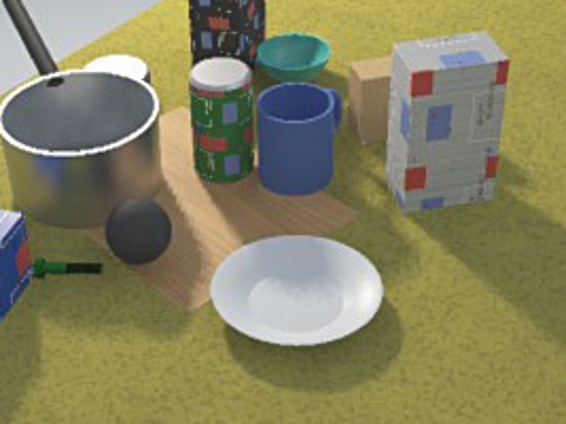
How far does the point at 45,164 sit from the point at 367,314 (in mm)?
354

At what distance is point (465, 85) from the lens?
1151 mm

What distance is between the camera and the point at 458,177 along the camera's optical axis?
1.215m

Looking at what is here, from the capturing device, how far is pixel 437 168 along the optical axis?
120.2 centimetres

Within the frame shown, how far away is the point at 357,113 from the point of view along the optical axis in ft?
4.323

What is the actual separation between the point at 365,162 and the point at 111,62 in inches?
13.58

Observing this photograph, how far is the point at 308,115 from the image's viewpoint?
4.192 feet

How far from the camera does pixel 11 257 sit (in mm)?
1090

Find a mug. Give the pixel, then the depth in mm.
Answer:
[297,145], 1213 mm

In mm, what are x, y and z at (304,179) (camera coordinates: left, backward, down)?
(-21, -1239, -34)

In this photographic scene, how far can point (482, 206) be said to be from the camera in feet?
4.048

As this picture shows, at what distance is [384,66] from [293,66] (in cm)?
19.0

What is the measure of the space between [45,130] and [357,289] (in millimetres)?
419

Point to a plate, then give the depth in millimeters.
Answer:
[297,289], 1123 millimeters

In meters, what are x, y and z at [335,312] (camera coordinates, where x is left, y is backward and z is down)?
(-0.048, -1.096, 0.093)

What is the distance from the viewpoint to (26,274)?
44.35 inches
